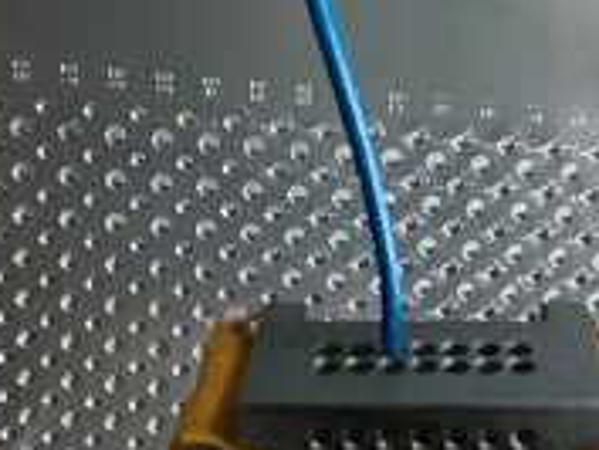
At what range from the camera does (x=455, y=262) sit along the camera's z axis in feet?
1.50

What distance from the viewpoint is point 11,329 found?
1.596 ft

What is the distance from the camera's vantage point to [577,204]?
44.3 cm

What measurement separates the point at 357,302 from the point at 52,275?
0.14m

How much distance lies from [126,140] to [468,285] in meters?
0.17

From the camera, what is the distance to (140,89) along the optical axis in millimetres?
445

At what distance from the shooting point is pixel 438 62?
16.88 inches

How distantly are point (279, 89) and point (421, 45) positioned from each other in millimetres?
64

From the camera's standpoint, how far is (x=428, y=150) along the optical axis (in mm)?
441

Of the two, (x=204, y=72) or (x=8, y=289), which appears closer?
(x=204, y=72)

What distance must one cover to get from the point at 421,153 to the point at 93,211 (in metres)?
0.15

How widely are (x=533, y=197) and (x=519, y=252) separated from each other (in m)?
0.03

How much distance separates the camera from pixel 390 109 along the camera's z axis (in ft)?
1.44

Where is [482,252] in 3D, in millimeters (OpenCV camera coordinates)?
(82, 12, 454)

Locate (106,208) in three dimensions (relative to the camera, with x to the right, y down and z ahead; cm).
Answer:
(-8.5, -0.8, 46.3)

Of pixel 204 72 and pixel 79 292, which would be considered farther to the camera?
pixel 79 292

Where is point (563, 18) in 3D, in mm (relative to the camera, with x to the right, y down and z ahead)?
(110, -87, 418)

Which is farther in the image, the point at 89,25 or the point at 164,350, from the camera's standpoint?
the point at 164,350

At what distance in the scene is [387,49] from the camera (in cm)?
42.9

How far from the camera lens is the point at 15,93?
1.479ft

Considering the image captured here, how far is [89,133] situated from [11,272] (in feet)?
0.25
